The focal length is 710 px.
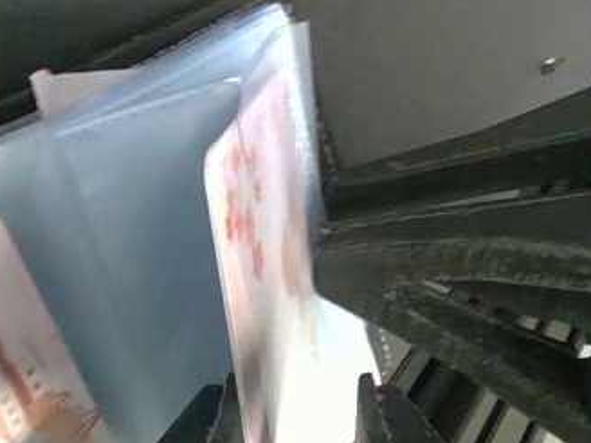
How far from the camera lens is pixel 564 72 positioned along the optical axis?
29.3 centimetres

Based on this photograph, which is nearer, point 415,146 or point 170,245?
point 170,245

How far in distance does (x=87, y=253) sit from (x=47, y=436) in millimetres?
25

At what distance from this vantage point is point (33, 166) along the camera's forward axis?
9.4 centimetres

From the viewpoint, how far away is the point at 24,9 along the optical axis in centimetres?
9.9

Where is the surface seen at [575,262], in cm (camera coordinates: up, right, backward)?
(-0.6, 4.4, -11.1)

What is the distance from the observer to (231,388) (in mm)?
91

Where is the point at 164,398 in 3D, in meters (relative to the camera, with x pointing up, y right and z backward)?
(-0.028, -0.021, -0.115)

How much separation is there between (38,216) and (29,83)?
0.02 metres

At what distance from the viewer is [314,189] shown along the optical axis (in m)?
0.14

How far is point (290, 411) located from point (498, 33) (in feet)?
0.52

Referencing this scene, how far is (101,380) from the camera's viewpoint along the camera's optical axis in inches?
4.10

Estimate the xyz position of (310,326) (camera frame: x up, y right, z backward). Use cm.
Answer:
(-2.0, 0.3, -13.9)

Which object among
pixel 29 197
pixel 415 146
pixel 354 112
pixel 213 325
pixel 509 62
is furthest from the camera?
pixel 509 62

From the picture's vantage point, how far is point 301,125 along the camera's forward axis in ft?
0.44

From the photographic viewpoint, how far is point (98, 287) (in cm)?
10.3

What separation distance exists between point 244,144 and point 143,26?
0.103 feet

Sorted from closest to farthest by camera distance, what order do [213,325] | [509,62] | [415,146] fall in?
[213,325]
[415,146]
[509,62]

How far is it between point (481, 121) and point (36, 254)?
0.17 m

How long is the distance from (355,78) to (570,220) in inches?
2.76

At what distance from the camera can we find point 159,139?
110 mm

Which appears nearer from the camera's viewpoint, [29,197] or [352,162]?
[29,197]
